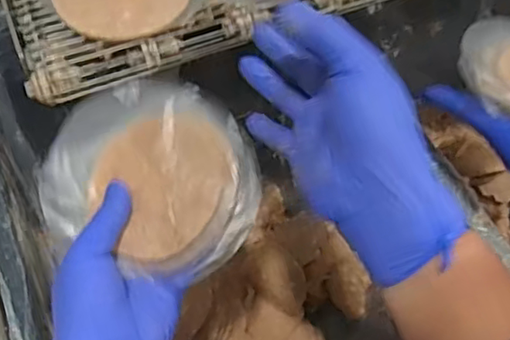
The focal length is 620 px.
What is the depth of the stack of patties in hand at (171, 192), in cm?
39.2
